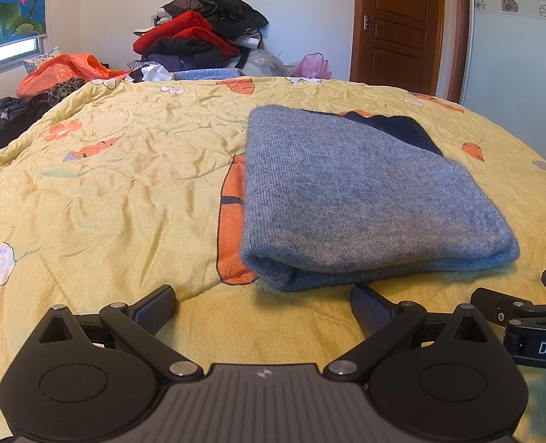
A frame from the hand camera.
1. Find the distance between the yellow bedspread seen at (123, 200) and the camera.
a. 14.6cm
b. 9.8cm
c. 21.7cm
c
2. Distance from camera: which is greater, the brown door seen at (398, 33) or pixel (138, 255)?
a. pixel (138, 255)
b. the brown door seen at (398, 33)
b
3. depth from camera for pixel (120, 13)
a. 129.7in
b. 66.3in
b
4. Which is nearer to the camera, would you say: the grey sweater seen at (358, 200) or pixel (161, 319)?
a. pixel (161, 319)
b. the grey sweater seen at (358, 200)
a
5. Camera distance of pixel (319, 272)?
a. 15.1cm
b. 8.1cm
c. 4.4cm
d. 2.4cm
a
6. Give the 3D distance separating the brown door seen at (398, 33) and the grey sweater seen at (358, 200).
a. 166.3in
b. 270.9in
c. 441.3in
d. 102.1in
d
